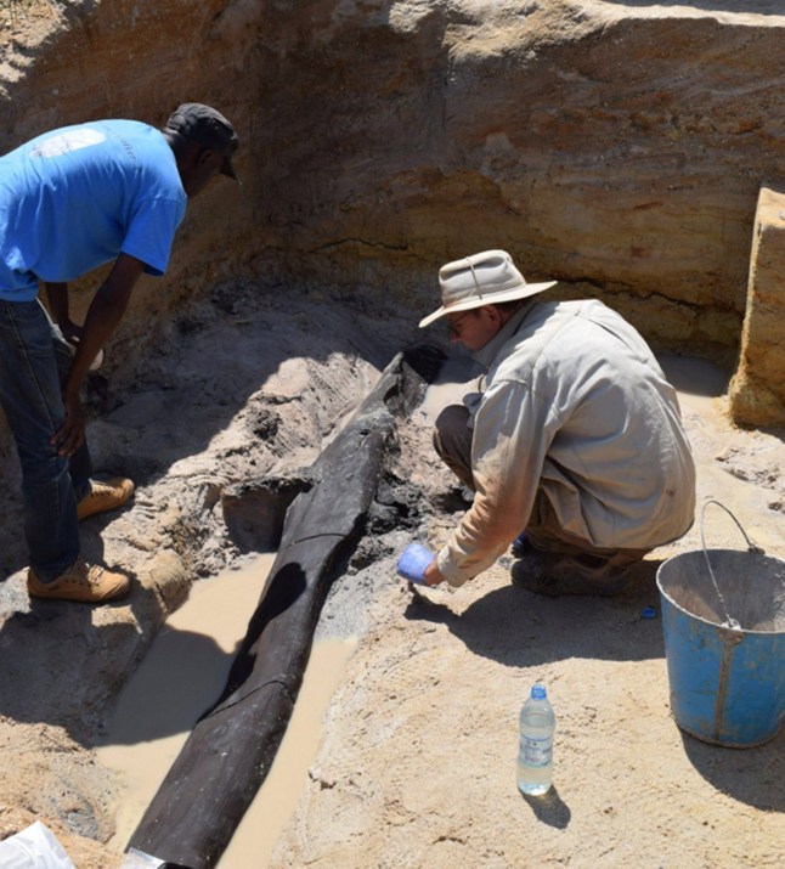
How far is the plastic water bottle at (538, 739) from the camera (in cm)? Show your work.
Opposite edges: (539, 682), (534, 797)
Actual span ~ 33.6 cm
Apparent span = sqrt((539 - 534)**2 + (797 - 682)**2) = 115 px
Focal length ~ 1130 px
Distance from the camera = focal length * actual span / apparent span = 1130 * 33.6 / 115 = 330.2 cm
